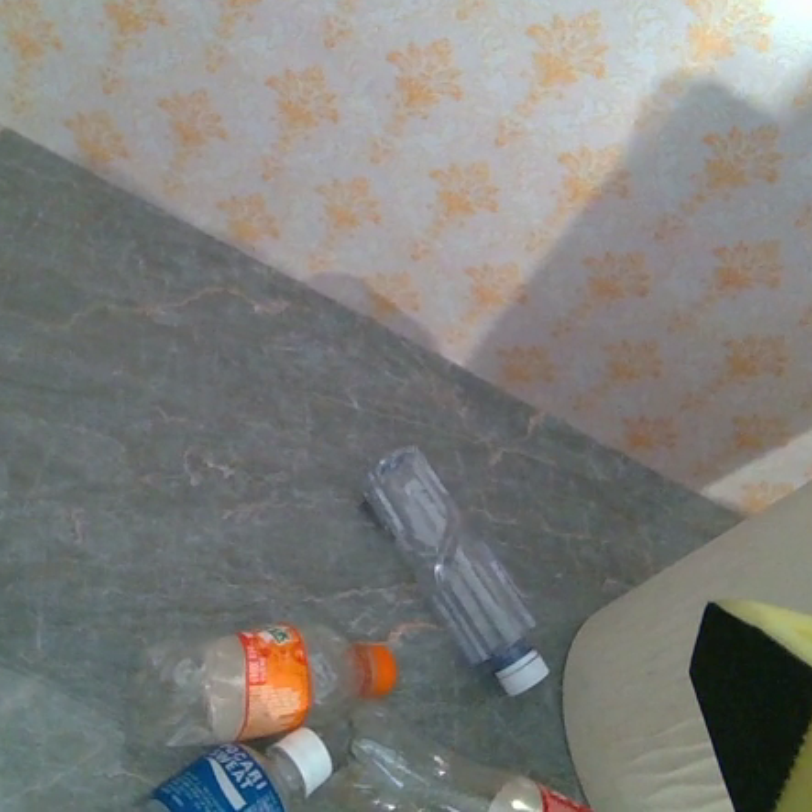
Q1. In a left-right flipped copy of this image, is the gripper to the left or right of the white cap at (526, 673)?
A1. right

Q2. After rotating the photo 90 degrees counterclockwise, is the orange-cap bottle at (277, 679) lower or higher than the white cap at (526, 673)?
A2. lower

